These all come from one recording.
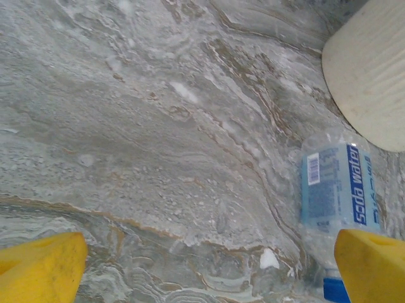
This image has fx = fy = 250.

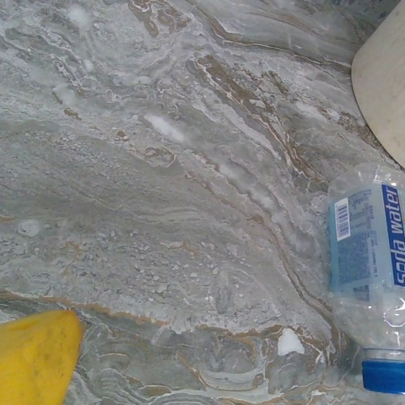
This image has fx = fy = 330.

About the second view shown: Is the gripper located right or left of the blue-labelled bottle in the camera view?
left
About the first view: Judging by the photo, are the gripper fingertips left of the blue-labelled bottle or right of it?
left
